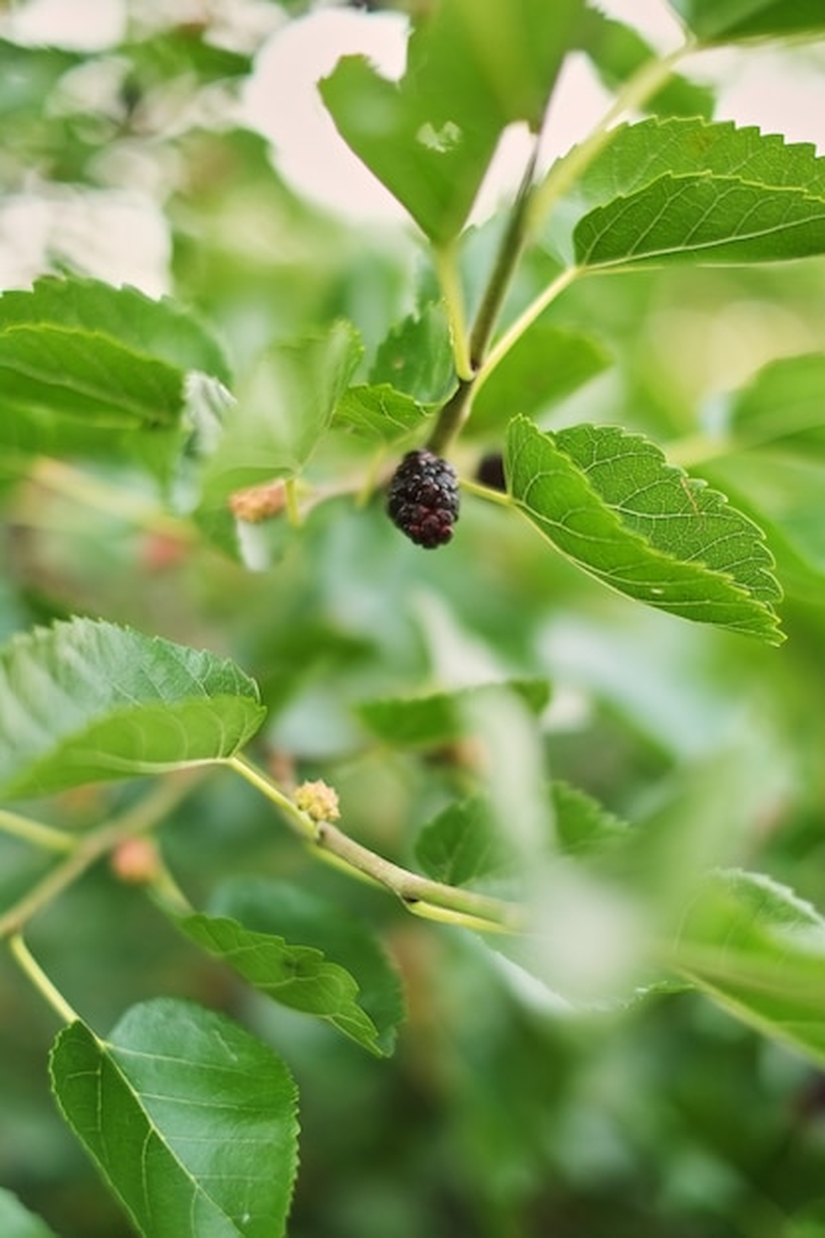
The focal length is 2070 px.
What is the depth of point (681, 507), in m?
0.39
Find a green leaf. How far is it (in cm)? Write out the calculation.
Position in the image: (643, 525)
Edges: (507, 438), (780, 635)
Apparent span = √((780 - 507)² + (635 - 438)²) = 337 px
Actual span ≈ 6.4 cm
Distance = focal length · actual span / apparent span = 2070 · 6.4 / 337 = 39.3 cm
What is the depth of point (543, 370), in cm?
47.5
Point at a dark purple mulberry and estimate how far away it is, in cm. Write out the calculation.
Position in the image: (424, 499)
Edges: (420, 451), (430, 548)
Apparent span = √((430 - 420)² + (548 - 451)²) = 98 px
Actual span ≈ 1.9 cm
Distance = focal length · actual span / apparent span = 2070 · 1.9 / 98 = 40.1 cm
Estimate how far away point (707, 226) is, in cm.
39.1
